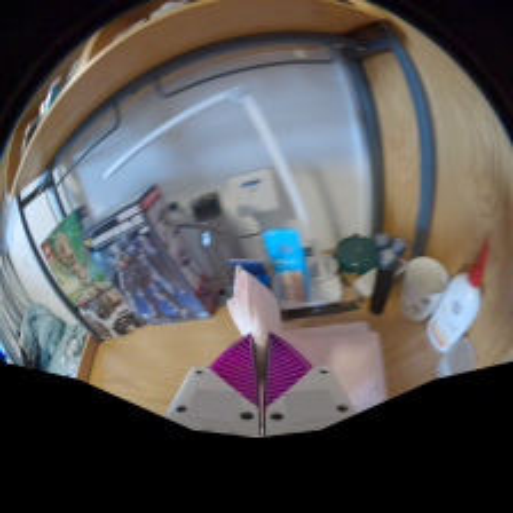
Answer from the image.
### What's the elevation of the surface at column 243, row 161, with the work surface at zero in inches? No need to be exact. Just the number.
11

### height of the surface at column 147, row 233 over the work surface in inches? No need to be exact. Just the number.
10

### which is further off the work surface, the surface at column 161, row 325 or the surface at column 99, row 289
surface at column 99, row 289

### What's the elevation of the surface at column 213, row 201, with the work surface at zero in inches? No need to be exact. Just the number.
10

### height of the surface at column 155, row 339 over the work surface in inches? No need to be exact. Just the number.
0

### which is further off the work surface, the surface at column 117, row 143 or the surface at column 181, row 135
surface at column 117, row 143

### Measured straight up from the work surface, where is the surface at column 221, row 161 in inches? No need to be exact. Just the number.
11

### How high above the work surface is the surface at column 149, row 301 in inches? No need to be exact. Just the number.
4

